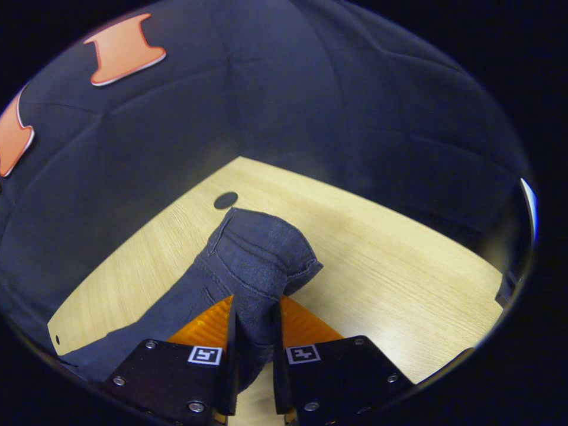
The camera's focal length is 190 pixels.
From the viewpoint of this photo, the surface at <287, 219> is 32.6 cm away.
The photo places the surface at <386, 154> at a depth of 49.2 cm.
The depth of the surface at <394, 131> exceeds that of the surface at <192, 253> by 11.2 cm.
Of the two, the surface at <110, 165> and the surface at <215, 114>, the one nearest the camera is the surface at <110, 165>.
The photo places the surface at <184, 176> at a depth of 40.0 cm.
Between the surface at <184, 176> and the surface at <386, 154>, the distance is 57.2 cm.
